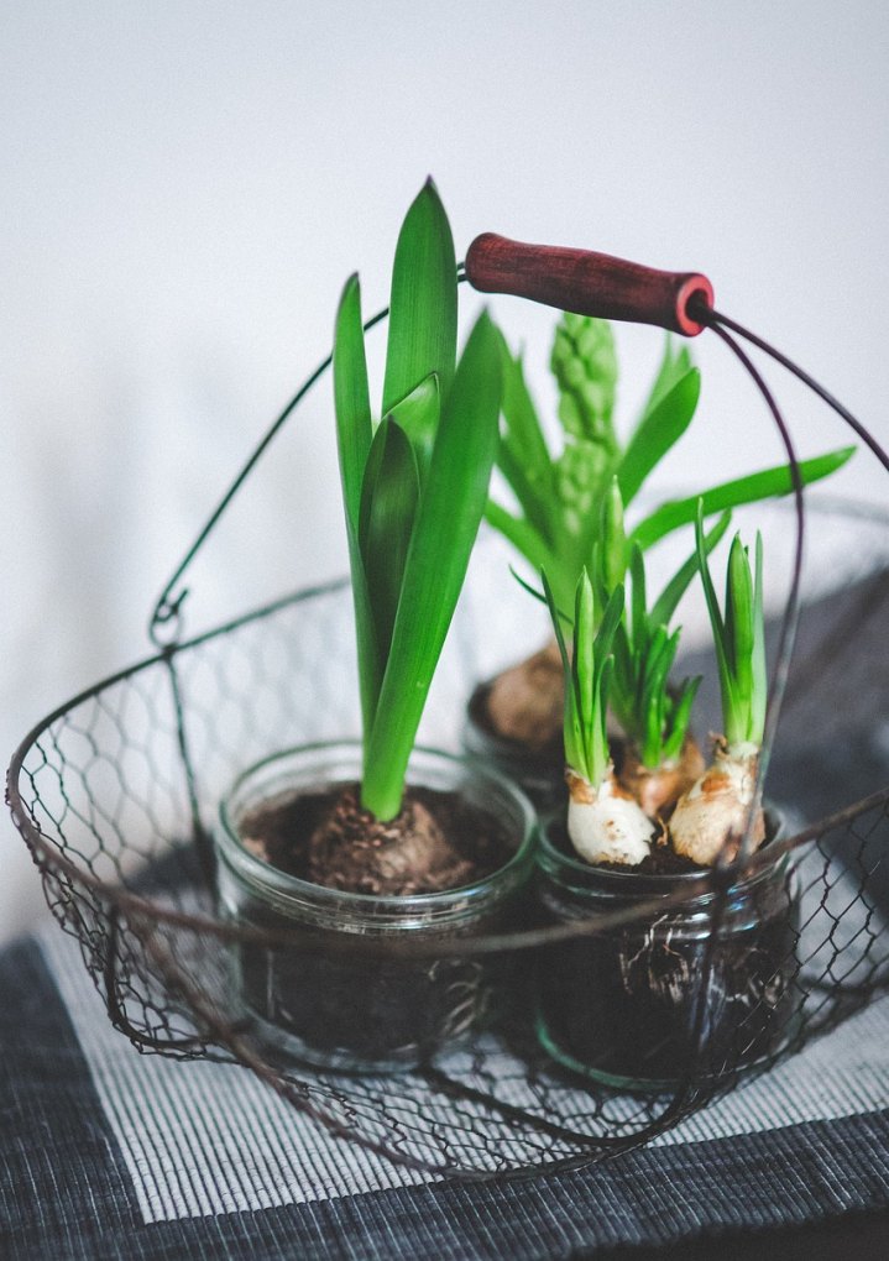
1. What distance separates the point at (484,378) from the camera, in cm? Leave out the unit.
41.0
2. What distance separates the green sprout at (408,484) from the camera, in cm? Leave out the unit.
45.3
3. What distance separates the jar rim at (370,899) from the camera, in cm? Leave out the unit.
47.2
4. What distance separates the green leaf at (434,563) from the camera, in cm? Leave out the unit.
44.2
